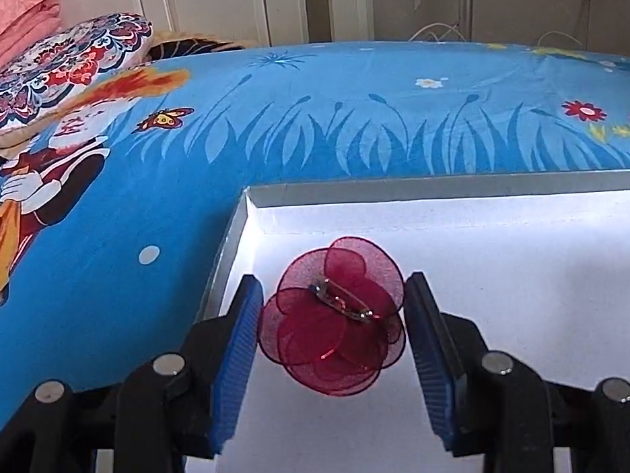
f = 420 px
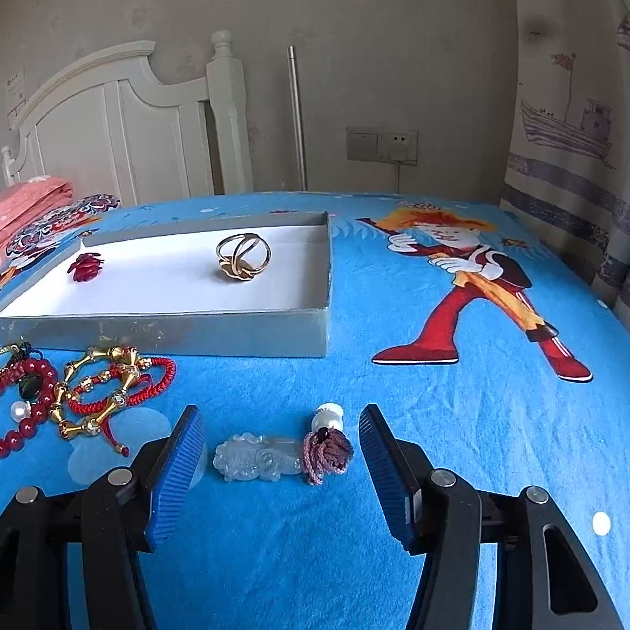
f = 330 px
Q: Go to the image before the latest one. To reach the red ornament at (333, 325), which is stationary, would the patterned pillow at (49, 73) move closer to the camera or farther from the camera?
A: closer
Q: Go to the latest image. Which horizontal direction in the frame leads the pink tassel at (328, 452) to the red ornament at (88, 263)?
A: left
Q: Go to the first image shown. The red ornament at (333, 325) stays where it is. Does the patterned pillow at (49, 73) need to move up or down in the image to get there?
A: down
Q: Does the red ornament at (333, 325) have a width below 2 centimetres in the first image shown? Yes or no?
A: no
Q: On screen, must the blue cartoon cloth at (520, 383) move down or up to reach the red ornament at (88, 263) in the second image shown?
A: up
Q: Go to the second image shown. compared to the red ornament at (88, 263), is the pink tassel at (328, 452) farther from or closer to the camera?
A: closer
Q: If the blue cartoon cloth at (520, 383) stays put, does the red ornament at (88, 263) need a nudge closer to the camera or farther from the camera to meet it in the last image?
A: closer
